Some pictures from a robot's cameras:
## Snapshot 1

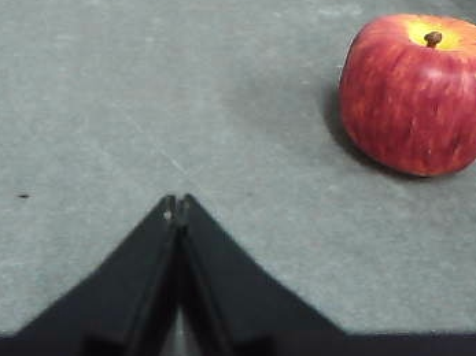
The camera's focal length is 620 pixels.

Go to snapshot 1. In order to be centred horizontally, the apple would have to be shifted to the left.
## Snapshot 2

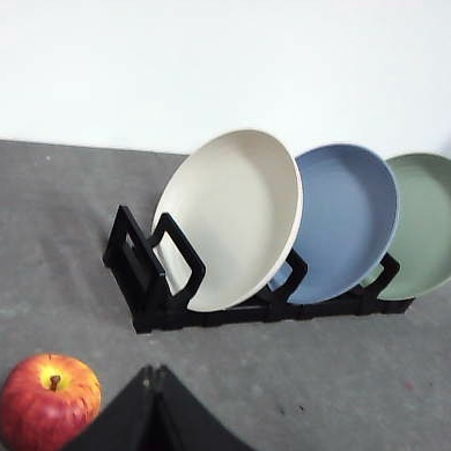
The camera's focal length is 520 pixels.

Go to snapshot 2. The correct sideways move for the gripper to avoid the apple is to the right.
